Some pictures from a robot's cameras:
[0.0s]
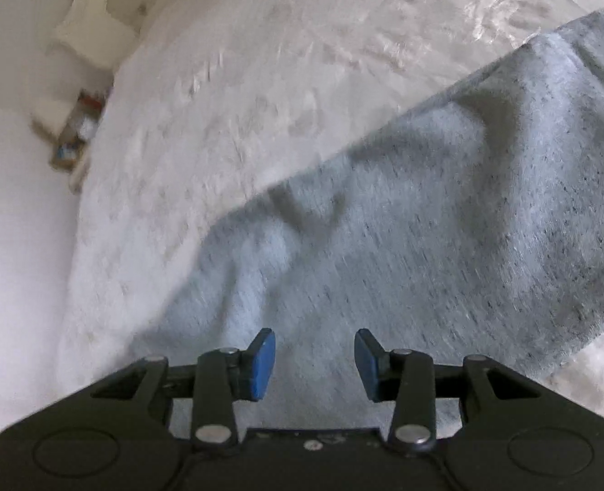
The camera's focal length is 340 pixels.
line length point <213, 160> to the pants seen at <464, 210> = 30 centimetres
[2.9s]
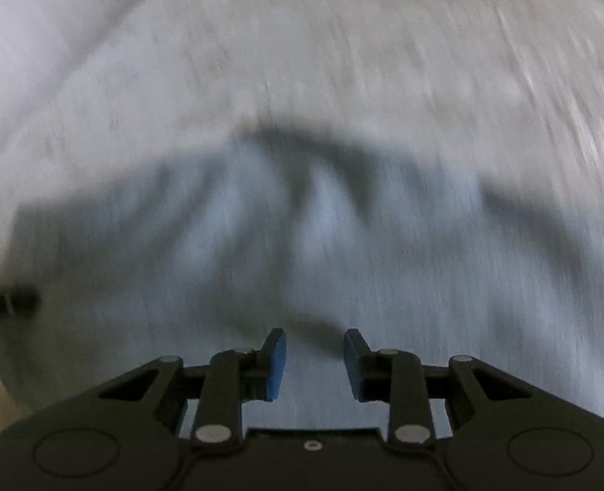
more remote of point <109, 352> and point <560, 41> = point <560, 41>
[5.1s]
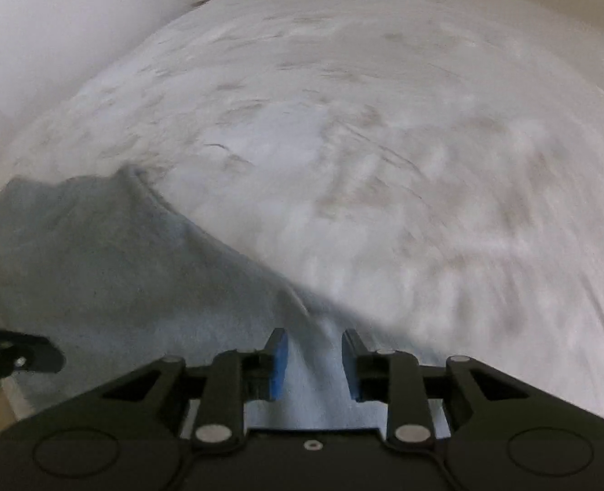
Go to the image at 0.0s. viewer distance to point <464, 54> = 23 centimetres
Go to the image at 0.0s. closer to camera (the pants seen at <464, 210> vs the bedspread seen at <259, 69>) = the pants
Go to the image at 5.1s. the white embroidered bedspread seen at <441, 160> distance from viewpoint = 25 centimetres
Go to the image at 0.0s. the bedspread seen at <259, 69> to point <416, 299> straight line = 37 centimetres
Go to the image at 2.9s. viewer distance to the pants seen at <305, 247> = 20 centimetres
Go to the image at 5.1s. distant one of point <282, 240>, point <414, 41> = point <414, 41>
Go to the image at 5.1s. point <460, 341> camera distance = 17 centimetres
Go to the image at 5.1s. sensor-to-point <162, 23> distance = 136 centimetres
